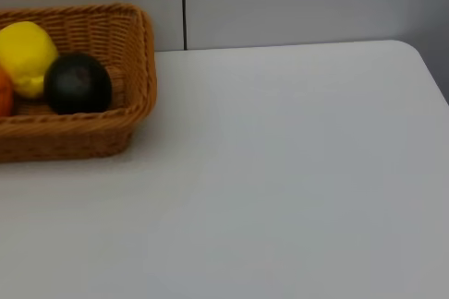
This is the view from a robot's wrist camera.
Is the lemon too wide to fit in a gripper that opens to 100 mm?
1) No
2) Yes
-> 1)
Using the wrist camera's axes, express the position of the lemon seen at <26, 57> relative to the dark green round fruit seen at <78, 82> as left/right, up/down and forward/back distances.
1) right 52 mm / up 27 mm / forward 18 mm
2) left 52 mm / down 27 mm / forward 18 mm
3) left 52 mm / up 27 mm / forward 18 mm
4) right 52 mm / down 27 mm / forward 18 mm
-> 3)
